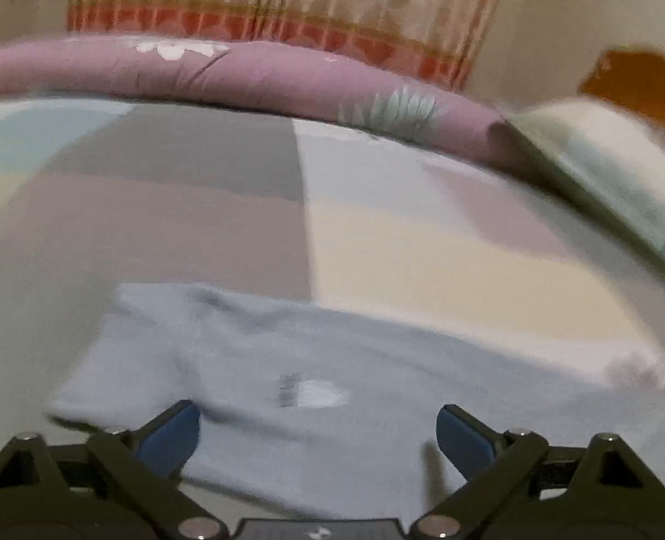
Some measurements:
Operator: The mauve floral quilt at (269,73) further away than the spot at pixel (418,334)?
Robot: Yes.
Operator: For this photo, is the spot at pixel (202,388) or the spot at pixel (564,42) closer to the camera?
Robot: spot at pixel (202,388)
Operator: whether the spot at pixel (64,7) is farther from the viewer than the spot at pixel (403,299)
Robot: Yes.
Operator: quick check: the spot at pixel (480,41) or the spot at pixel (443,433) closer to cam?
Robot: spot at pixel (443,433)
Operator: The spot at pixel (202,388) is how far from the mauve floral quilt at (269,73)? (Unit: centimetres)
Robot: 54.2
